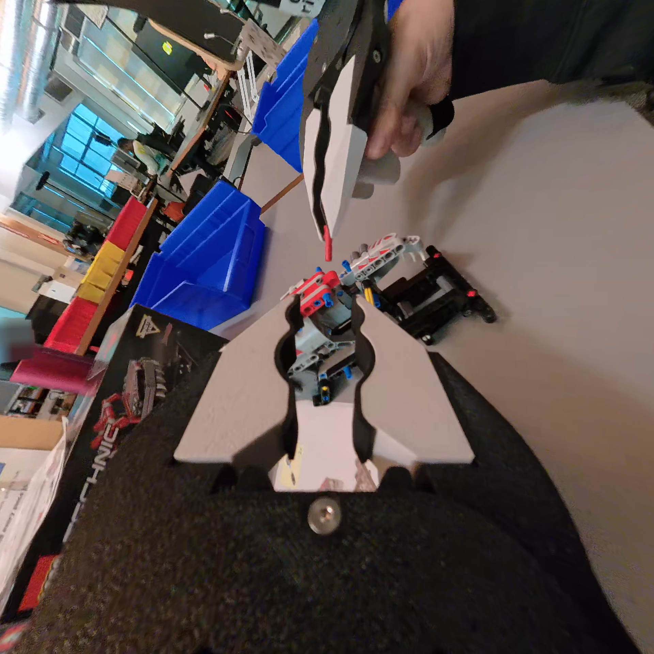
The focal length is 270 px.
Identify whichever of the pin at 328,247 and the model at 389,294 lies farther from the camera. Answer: the model
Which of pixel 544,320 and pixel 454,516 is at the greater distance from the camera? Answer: pixel 544,320
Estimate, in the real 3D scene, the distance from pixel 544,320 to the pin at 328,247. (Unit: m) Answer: approx. 0.145 metres
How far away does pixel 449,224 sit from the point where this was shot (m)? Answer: approx. 0.246 metres
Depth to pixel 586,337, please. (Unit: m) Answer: approx. 0.154 metres
